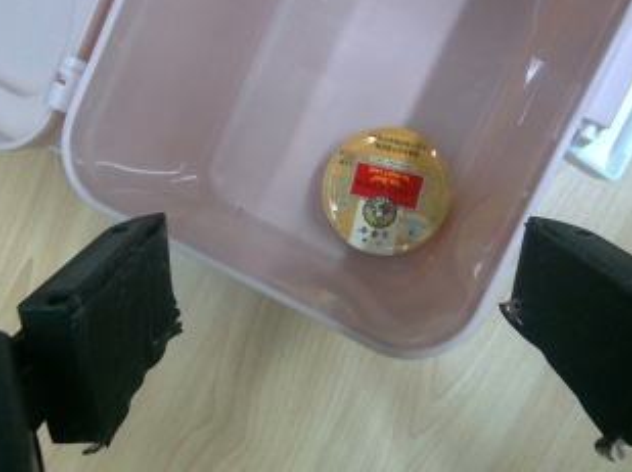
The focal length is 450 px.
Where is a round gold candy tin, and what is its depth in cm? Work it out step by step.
Pixel: (387, 186)
Edge pixels: (387, 127), (387, 254)
Apparent span = 254 − 127 = 127 px
Actual span ≈ 7.0 cm
Distance from the camera = focal length × actual span / apparent span = 450 × 7.0 / 127 = 24.8 cm
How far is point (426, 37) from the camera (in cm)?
25.3
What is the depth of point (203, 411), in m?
0.291
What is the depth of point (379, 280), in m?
0.247
